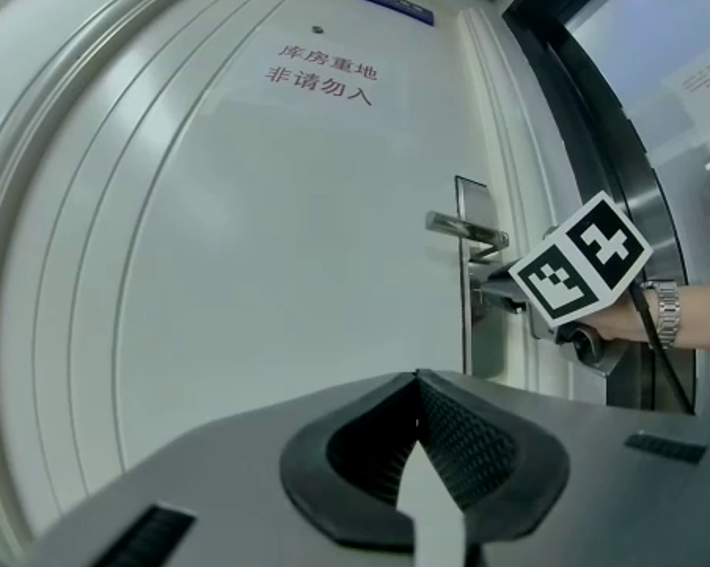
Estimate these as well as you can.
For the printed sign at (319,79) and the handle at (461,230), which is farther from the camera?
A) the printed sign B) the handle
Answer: A
